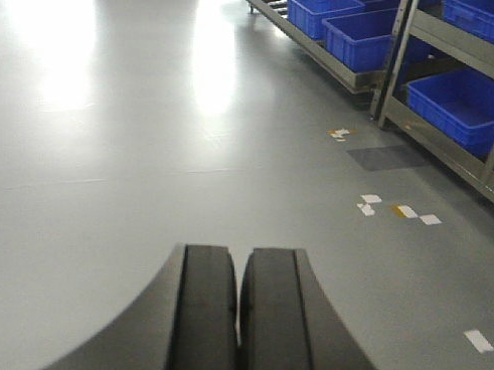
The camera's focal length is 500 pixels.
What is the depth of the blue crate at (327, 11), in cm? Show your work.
Real size ≈ 41.6 cm
Endpoints: (289, 19), (363, 5)
Size in the image = sqrt((363 - 289)^2 + (19 - 5)^2) = 75 px
Distance = focal length * real size / size in the image = 500 * 41.6 / 75 = 277.3 cm
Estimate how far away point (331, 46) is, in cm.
249.0
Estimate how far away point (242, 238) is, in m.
1.61
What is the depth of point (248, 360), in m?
0.08
